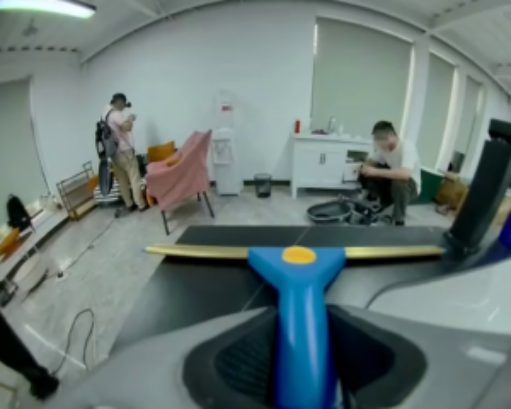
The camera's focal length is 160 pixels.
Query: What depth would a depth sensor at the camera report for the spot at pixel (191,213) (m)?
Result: 1.93 m
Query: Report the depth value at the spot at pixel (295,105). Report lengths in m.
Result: 2.01 m
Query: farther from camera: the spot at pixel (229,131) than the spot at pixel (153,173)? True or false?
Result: True
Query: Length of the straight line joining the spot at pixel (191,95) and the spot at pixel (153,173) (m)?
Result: 1.43 m
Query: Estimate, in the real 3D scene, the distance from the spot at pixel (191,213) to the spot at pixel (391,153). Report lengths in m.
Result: 2.19 m
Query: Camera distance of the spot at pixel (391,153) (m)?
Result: 1.22 m
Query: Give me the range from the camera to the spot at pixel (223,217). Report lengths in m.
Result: 1.78 m
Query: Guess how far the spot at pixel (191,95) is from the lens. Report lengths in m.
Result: 2.14 m
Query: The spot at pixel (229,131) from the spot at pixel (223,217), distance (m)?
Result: 1.00 m
